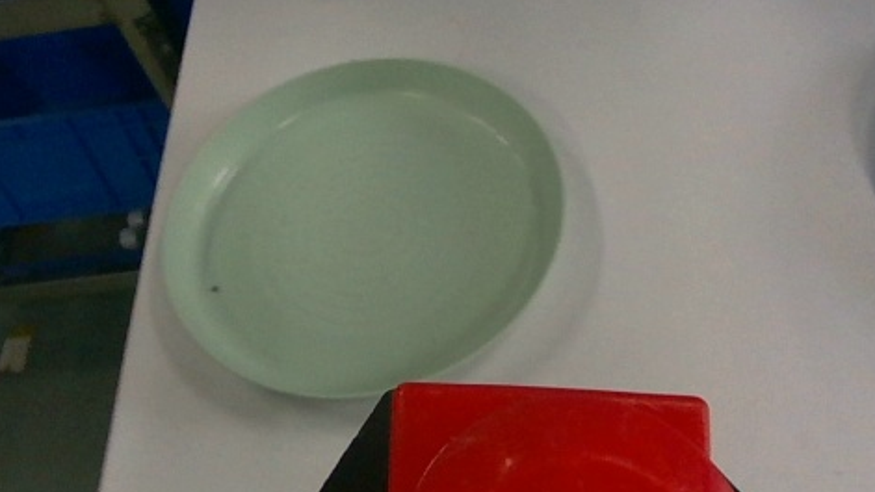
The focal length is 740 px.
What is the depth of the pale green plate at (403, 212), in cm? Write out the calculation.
Real span ≈ 18.3 cm
Endpoints: (169, 291), (556, 162)
Apparent span = √((556 − 169)² + (291 − 162)²) = 408 px
Depth = focal length × real span ÷ apparent span = 740 × 18.3 ÷ 408 = 33.2 cm
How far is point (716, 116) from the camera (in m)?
0.362
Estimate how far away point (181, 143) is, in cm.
38.8
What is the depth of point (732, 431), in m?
0.280
